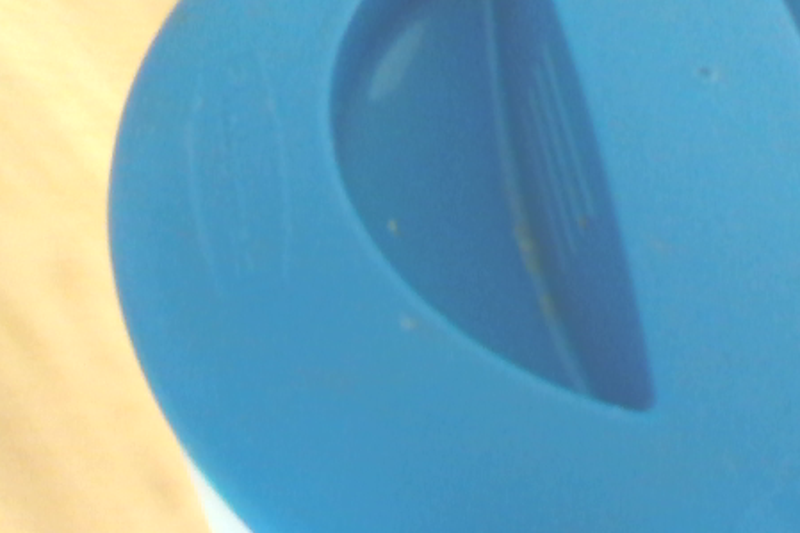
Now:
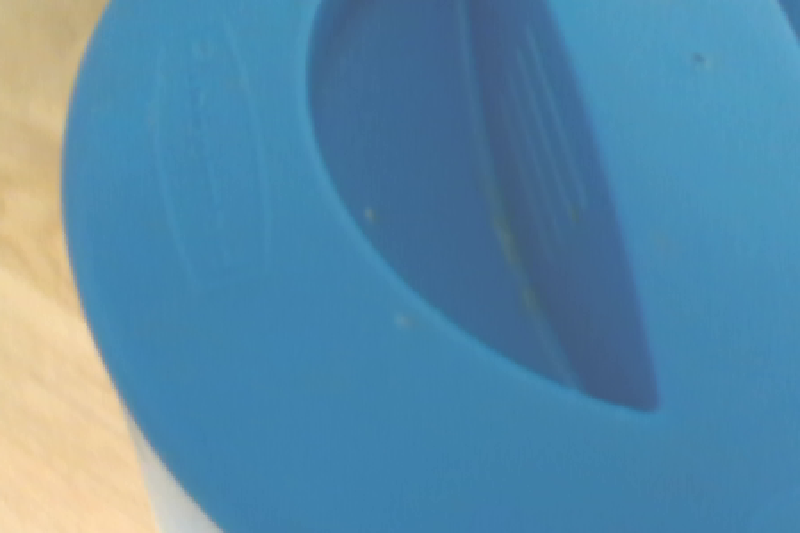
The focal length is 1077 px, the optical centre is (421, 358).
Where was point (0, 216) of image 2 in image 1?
out of view
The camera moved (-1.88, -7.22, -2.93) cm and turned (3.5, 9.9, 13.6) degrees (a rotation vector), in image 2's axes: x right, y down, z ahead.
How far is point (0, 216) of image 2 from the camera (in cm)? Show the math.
Same point in image 1: out of view, so can't triangulate
Estimated depth ≈ 33.1 cm
